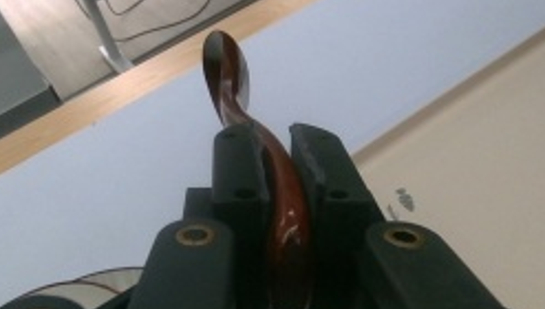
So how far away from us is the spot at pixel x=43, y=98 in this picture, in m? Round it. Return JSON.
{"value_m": 1.74}
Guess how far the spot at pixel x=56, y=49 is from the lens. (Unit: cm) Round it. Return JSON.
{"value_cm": 216}
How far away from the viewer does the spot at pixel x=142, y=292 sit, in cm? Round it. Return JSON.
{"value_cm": 6}
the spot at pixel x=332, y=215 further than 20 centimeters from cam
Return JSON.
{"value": false}
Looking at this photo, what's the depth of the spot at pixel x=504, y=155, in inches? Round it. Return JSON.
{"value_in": 13}
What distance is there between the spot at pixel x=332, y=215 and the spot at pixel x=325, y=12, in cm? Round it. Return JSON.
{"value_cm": 47}
